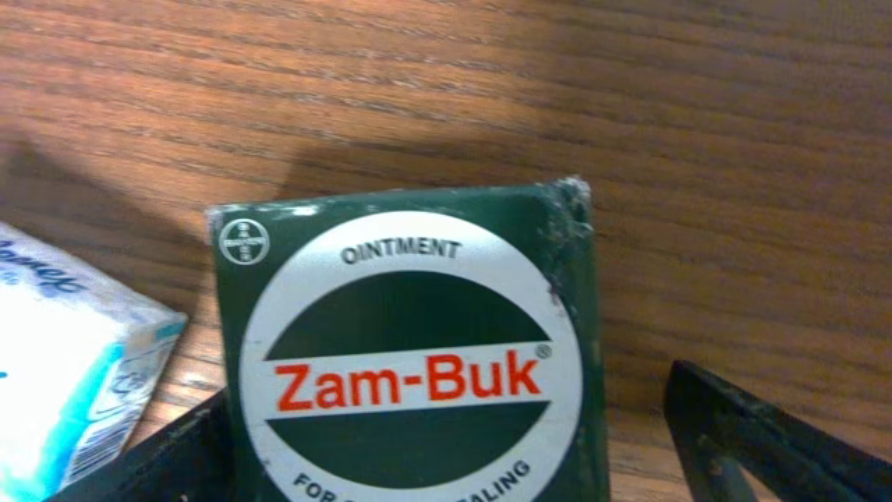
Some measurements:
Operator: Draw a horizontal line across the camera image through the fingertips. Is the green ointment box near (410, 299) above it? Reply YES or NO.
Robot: YES.
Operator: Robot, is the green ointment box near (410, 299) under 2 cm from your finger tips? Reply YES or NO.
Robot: NO.
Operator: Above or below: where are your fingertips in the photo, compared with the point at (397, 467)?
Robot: Above.
